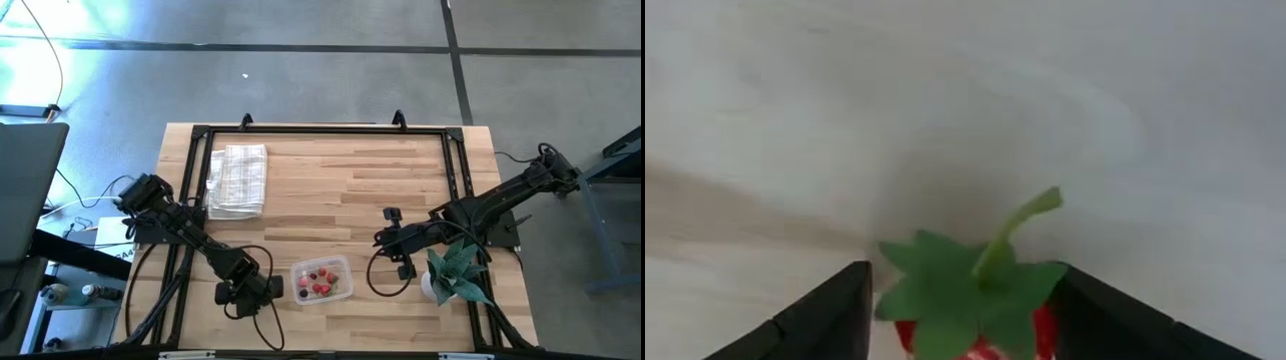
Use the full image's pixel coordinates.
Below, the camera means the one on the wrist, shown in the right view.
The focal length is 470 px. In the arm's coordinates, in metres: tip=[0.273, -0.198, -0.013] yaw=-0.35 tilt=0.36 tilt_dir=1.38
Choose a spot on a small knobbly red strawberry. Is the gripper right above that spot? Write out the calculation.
Small knobbly red strawberry: at (981, 352)
Where the gripper would land: (967, 286)
Gap right in the image: about 0.003 m
Gap up in the image: about -0.011 m
Image right, in the arm's axes = (cos(yaw), sin(yaw)) = (cos(-0.35), sin(-0.35)) = (0.939, -0.343)
Image up, in the arm's axes = (-sin(yaw), cos(yaw)) = (0.343, 0.939)
Move = gap right * image right + gap up * image up = 0.003 * (0.939, -0.343) + (-0.011) * (0.343, 0.939) = (-0.001, -0.011) m
New position = tip + move = (0.273, -0.198) + (-0.001, -0.011) = (0.272, -0.209) m
Distance to move = sqrt((-0.001)^2 + (-0.011)^2) = 0.011 m
Lined up (within 0.02 m)? 0.011 < 0.02, so yes
